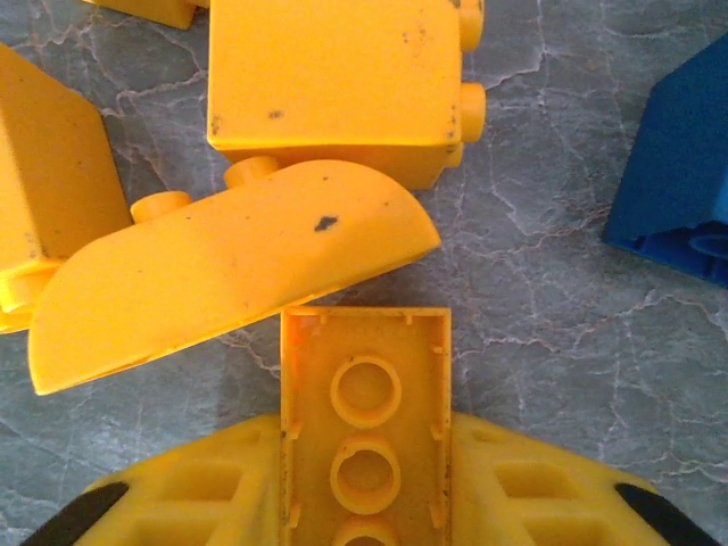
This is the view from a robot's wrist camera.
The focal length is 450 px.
### How far is the yellow block at (x=336, y=80) from the yellow brick at (x=366, y=398)? [centimetres] Just the number.
5.7

### Who is nearer to the camera, the yellow block at (x=336, y=80) or the spot at (x=138, y=21)?
yellow block at (x=336, y=80)

### What's the distance to the yellow brick at (x=366, y=398) from the camera position? [centimetres] Just the number.
8.5

### Which one's nearer, the spot at (x=224, y=323) or the spot at (x=229, y=421)?
spot at (x=224, y=323)

### I need to know: is the spot at (x=178, y=488) nearer the camera than the spot at (x=602, y=172) is?
yes

### Find the depth of the spot at (x=691, y=364). [centimetres] Just the number.
9.6

